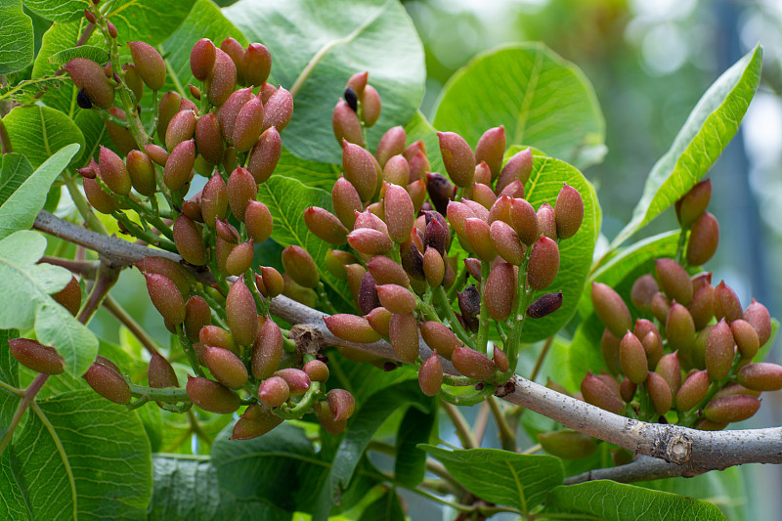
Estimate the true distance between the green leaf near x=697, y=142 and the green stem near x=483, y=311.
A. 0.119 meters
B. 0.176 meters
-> A. 0.119 meters
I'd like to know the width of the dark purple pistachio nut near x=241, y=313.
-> 0.009 meters.
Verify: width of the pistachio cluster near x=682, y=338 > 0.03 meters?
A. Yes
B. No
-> A. Yes
